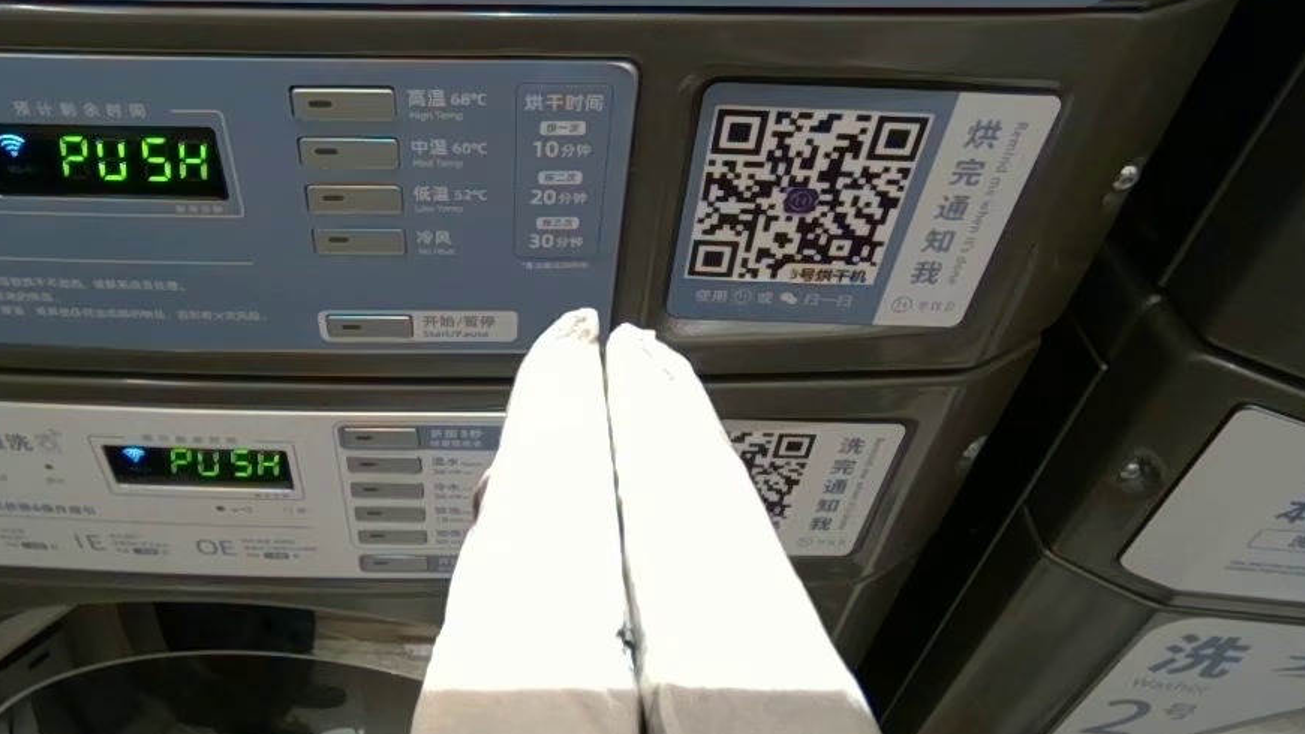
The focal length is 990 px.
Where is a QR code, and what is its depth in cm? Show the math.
Location: (806, 167)
Endpoints: (700, 191), (904, 201)
Apparent size = sqrt((904 - 700)**2 + (201 - 191)**2) = 204 px
Real size ~ 6.1 cm
Distance from the camera = focal length * real size / apparent size = 990 * 6.1 / 204 = 29.6 cm
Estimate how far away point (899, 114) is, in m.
0.270
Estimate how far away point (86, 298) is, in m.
0.311
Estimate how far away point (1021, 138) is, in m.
0.277
